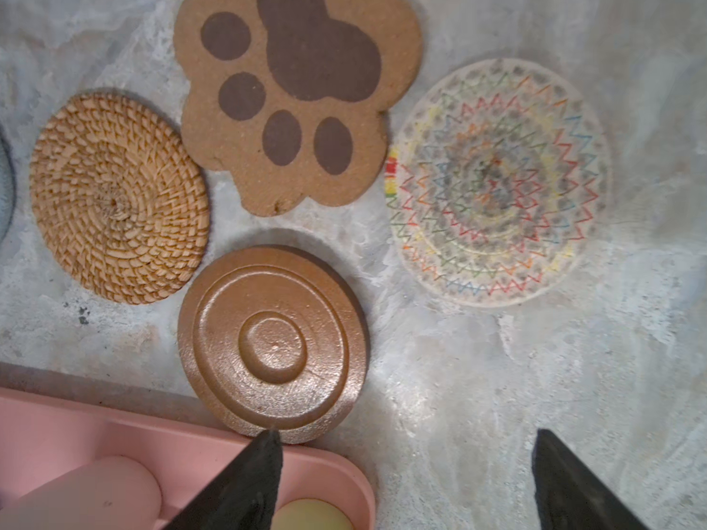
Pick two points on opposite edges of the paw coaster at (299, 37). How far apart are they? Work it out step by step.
Physical span ≈ 11.6 cm
Edge pixels: (189, 92), (416, 73)
Span in the image = sqrt((416 - 189)^2 + (92 - 73)^2) = 228 px
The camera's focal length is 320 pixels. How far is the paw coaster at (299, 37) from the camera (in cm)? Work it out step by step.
Distance from the camera = focal length * physical span / span in the image = 320 * 11.6 / 228 = 16.3 cm
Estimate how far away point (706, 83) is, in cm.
14.5
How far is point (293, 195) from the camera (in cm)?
17.0
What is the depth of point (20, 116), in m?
0.18
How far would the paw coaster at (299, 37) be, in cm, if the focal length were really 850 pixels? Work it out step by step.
Distance from the camera = focal length * physical span / span in the image = 850 * 11.6 / 228 = 43.2 cm
